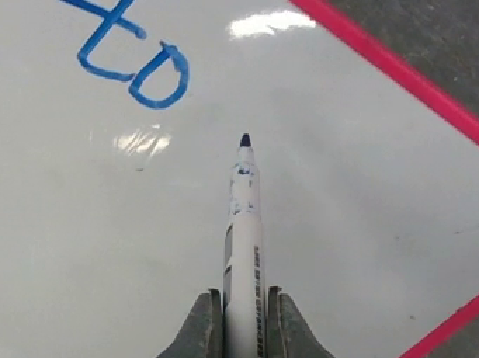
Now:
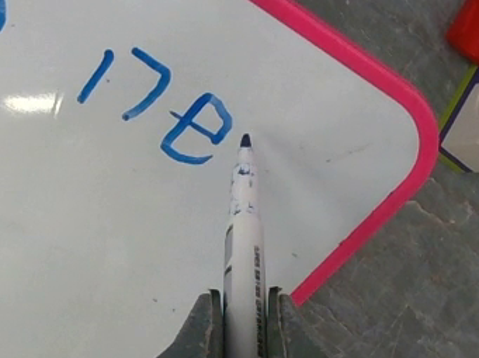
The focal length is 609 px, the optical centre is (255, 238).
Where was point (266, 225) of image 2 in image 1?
[391, 279]
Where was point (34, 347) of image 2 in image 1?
out of view
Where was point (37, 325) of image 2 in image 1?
hidden
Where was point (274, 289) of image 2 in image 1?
on the gripper
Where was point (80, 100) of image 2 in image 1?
hidden
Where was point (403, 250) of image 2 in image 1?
out of view
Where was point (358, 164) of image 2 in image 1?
out of view
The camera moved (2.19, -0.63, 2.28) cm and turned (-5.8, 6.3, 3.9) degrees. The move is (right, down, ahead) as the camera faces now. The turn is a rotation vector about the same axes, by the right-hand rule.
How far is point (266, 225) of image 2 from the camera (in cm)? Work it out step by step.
Match in image 1: (391, 279)
Lens distortion: small
Corrected for the turn = (391, 279) rotated by (5.8, -6.3, -3.9) degrees = (322, 210)
Shift in x = 322 - 266 = 56 px
Pixels from centre = 322 - 255 = 67 px
Depth = (focal length * move right - pixels from centre * move ahead) / shift = (609 * 2.19 - 67 * 2.28) / 56 = (1333.71 - 152.76) / 56 = 1180.95 / 56 = 21.1 cm
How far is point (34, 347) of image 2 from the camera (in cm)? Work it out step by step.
Match in image 1: out of view, so can't triangulate
Depth ~ 25.7 cm
